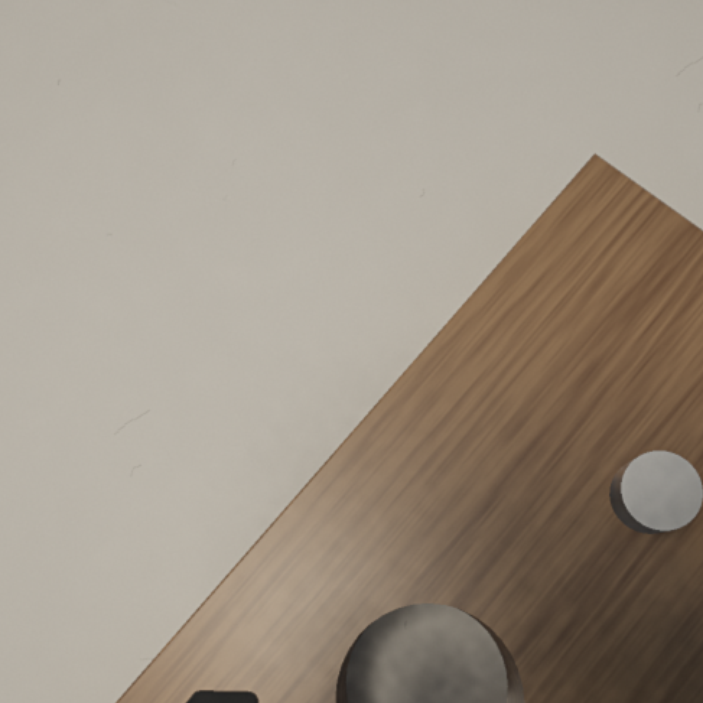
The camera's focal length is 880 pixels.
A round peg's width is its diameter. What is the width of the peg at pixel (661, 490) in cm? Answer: 1.3 centimetres
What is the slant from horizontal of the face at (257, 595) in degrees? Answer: 0°
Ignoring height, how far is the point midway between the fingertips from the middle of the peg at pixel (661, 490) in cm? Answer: 3.8 centimetres
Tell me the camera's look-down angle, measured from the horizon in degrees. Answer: 74°
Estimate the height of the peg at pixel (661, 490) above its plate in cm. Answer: 0.9 centimetres
